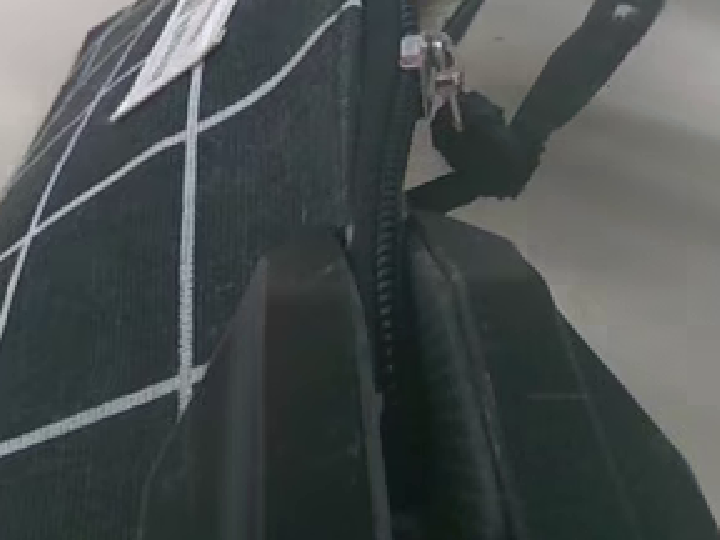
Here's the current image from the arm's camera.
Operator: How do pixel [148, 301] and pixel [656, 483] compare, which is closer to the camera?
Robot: Pixel [656, 483].
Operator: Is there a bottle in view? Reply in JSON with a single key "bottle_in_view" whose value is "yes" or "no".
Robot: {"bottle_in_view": "no"}
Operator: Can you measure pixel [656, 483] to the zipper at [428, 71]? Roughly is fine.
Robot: Roughly 0.07 metres.
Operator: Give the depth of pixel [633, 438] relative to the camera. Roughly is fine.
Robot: Roughly 0.07 metres.
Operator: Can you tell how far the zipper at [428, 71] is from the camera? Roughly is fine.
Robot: Roughly 0.13 metres.
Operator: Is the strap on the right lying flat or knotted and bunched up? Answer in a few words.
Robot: knotted and bunched up
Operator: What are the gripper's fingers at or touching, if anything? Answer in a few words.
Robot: a dark bag with white lines
